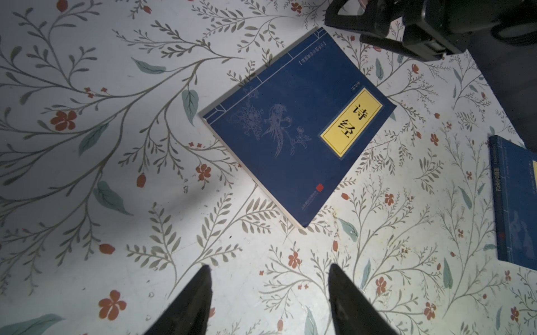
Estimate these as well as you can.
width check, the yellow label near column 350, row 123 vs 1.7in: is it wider Nope
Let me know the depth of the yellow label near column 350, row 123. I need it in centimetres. 21.1cm
